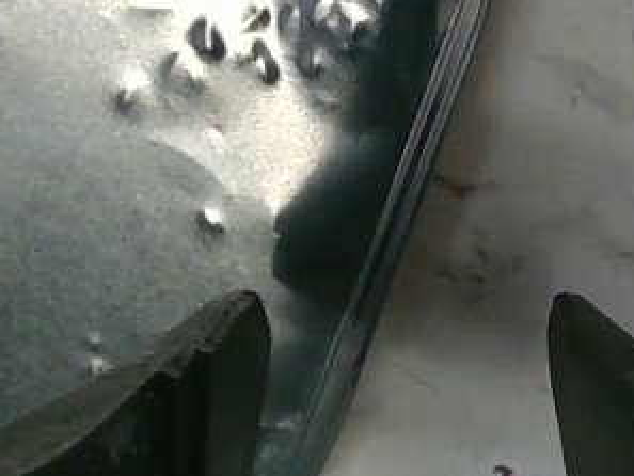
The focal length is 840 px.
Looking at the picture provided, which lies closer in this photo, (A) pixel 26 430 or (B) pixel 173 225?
(A) pixel 26 430

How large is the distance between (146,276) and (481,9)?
88mm

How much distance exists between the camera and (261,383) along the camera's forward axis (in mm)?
147

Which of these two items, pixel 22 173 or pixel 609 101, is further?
pixel 22 173

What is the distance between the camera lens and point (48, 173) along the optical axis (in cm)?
17.0

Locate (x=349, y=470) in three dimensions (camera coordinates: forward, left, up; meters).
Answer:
(0.189, -0.008, -0.052)

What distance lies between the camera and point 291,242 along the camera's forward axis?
0.162m

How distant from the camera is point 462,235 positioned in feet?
0.500

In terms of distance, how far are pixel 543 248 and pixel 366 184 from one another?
34mm

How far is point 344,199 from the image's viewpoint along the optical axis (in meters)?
0.154

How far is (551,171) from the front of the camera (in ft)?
0.464

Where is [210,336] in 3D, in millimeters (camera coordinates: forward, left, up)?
(123, 15, -14)

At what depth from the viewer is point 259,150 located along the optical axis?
0.155 metres

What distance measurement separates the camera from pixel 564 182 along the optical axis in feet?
0.466

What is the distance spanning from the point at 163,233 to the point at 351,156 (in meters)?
0.044

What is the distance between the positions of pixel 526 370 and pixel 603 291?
0.078 ft

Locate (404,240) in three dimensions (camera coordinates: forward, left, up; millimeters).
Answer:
(156, -16, 0)

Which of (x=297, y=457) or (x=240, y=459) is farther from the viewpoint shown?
(x=297, y=457)

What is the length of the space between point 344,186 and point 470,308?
0.034 m

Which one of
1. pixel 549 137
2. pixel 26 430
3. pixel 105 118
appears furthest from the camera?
pixel 105 118

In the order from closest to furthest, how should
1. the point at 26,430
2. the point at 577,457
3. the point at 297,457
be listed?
1. the point at 26,430
2. the point at 577,457
3. the point at 297,457

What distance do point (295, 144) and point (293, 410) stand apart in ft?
0.206

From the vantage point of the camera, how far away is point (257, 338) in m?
0.146
